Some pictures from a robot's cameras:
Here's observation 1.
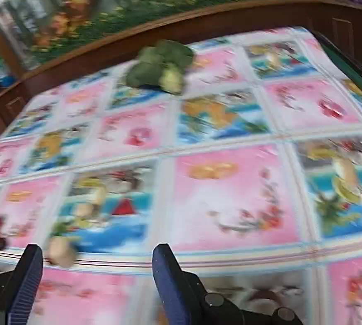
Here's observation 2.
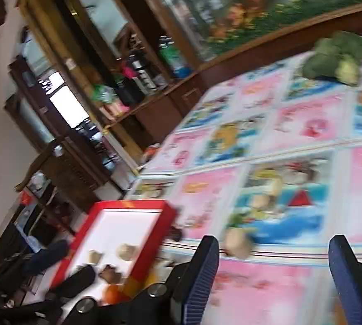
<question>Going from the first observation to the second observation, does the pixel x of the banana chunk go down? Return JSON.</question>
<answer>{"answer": "no"}</answer>
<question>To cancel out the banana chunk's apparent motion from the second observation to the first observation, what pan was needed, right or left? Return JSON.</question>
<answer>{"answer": "left"}</answer>
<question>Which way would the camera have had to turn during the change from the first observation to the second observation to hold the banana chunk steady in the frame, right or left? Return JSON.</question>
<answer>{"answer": "right"}</answer>
